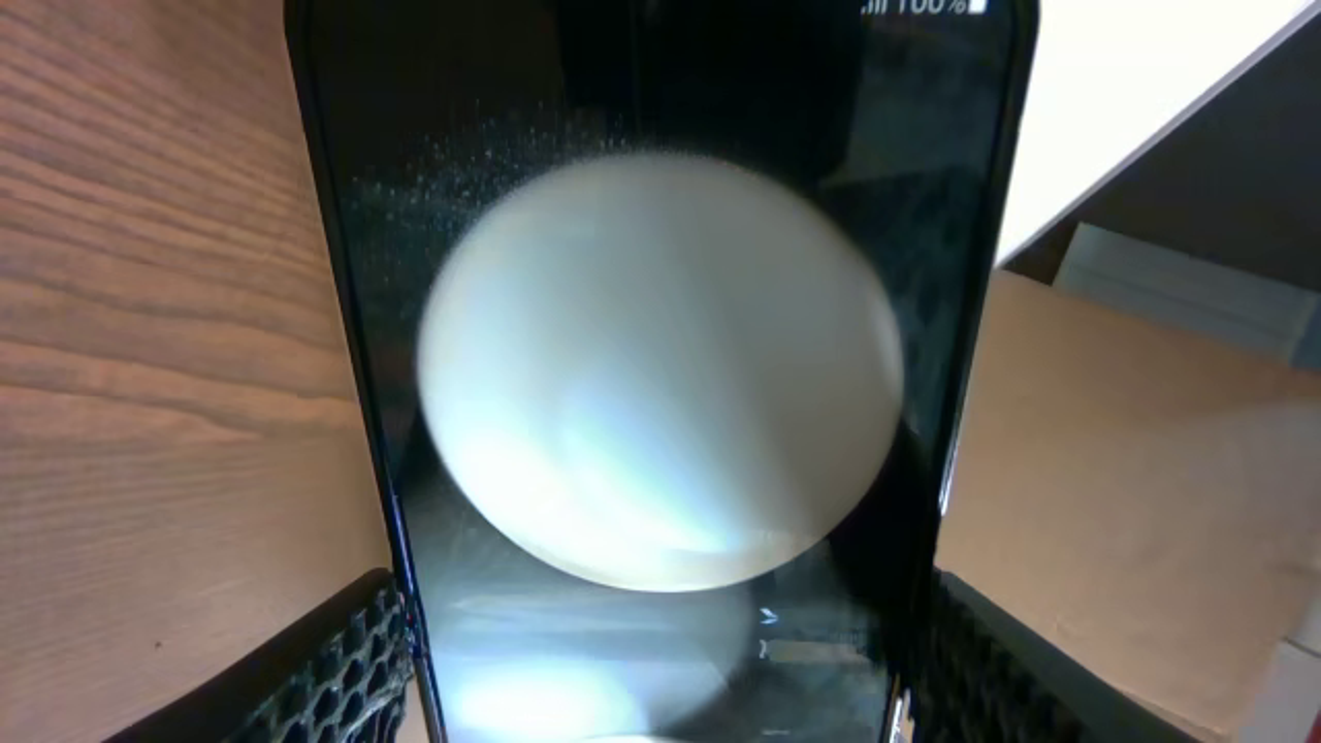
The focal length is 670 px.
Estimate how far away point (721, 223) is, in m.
0.075
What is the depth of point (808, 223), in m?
0.074
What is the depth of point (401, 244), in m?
0.076
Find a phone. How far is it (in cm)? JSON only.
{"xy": [851, 95], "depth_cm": 6.9}
